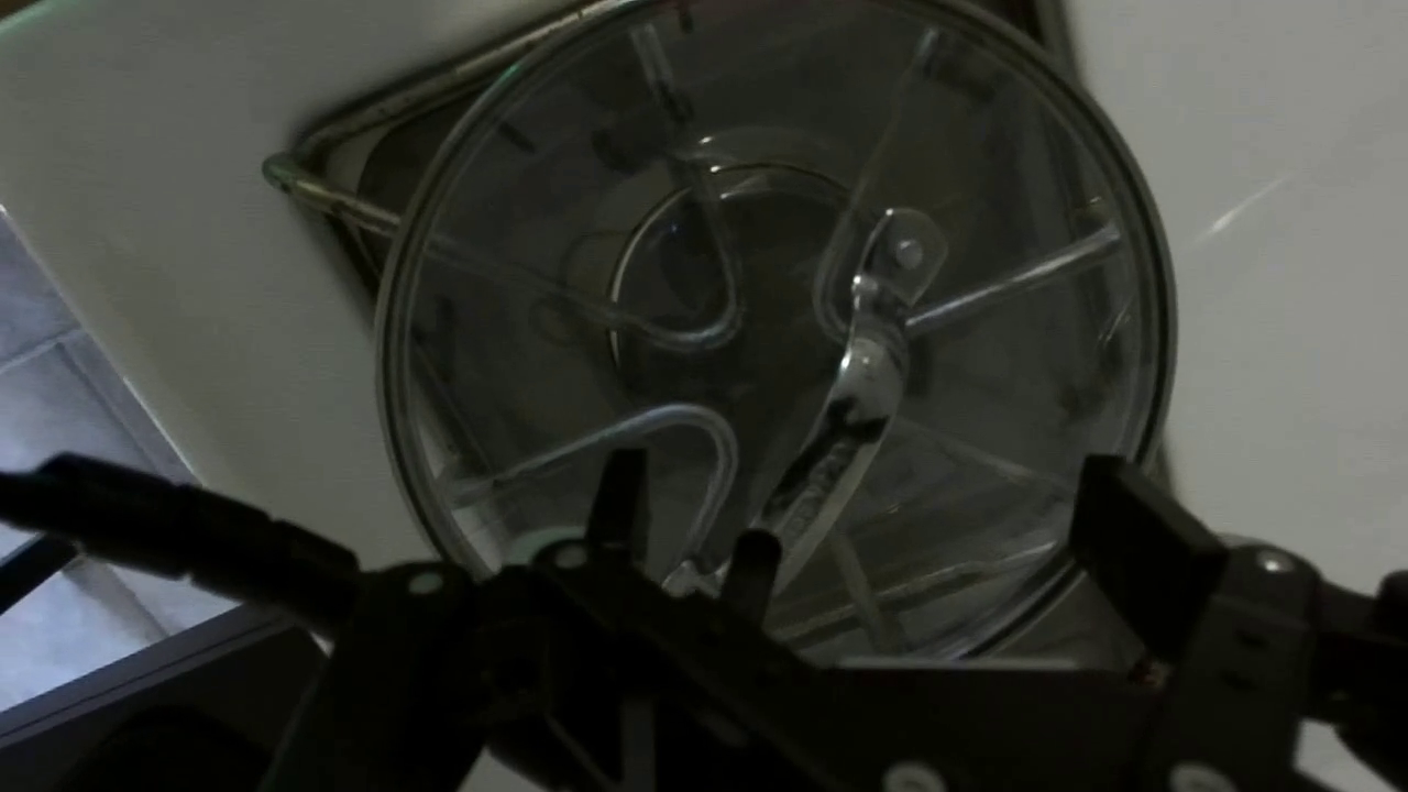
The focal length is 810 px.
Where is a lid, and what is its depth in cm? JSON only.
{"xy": [892, 326], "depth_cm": 17.5}
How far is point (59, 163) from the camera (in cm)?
22.3
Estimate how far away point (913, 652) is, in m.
0.278
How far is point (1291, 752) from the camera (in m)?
0.072
